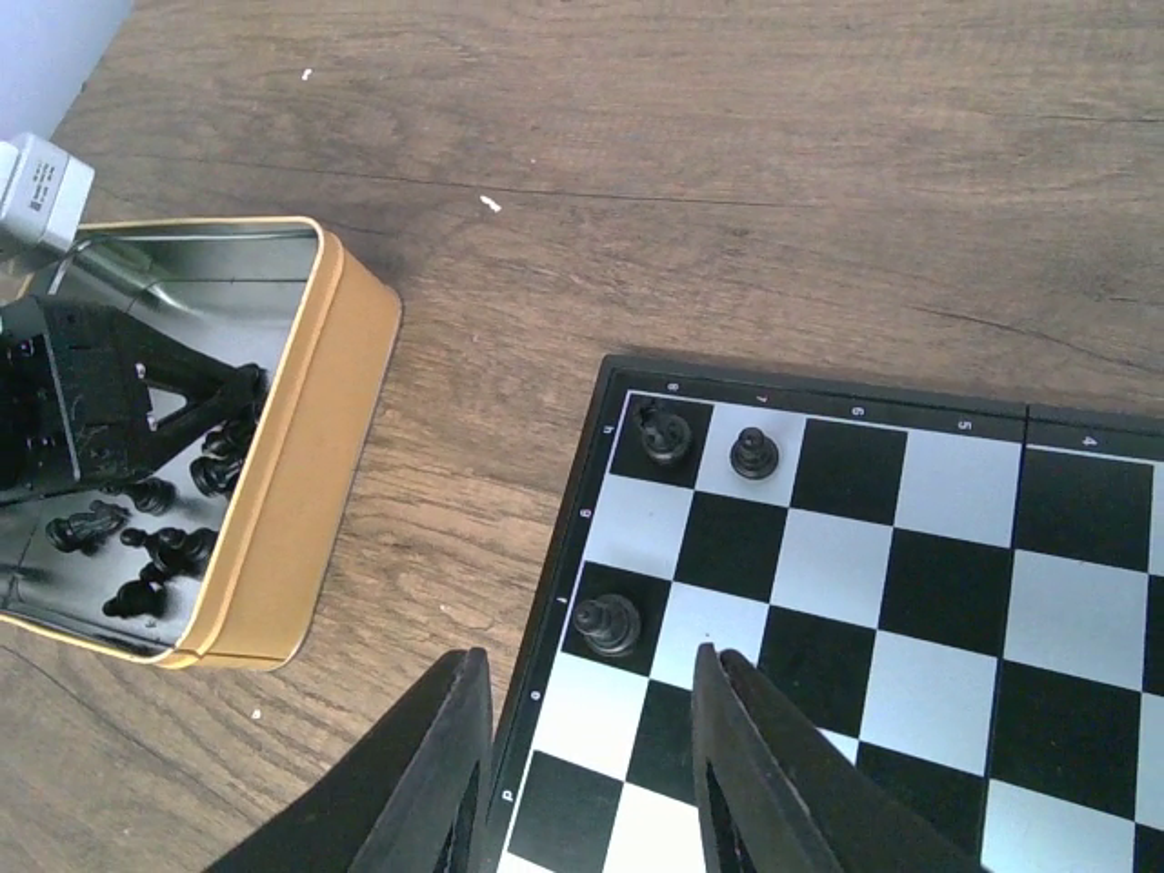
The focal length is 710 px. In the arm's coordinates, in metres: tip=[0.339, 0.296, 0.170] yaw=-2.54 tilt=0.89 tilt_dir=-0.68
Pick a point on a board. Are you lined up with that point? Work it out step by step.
Board: at (939, 573)
Where the gripper would land if lowered vertically: (741, 720)
Error right in the image ~ 0.062 m
Error up in the image ~ 0.040 m
Image right, in the arm's axes = (cos(yaw), sin(yaw)) = (cos(-2.54), sin(-2.54)) = (-0.824, -0.566)
Image up, in the arm's axes = (-sin(yaw), cos(yaw)) = (0.566, -0.824)
Move = error right * image right + error up * image up = 0.062 * (-0.824, -0.566) + 0.040 * (0.566, -0.824) = (-0.028, -0.068) m
Goal = tip + move = (0.339, 0.296) + (-0.028, -0.068) = (0.311, 0.228) m
Distance to move = sqrt((-0.028)**2 + (-0.068)**2) = 0.074 m
Lined up (within 0.02 m)? 0.074 >= 0.02, so no
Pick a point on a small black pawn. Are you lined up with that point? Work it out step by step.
Small black pawn: at (753, 453)
Where the gripper would land if lowered vertically: (741, 720)
Error right in the image ~ 0.014 m
Error up in the image ~ 0.078 m
Image right, in the arm's axes = (cos(yaw), sin(yaw)) = (cos(-2.54), sin(-2.54)) = (-0.824, -0.566)
Image up, in the arm's axes = (-sin(yaw), cos(yaw)) = (0.566, -0.824)
Move = error right * image right + error up * image up = 0.014 * (-0.824, -0.566) + 0.078 * (0.566, -0.824) = (0.033, -0.072) m
Goal = tip + move = (0.339, 0.296) + (0.033, -0.072) = (0.372, 0.224) m
Distance to move = sqrt(0.033**2 + (-0.072)**2) = 0.079 m
Lined up (within 0.02 m)? 0.079 >= 0.02, so no
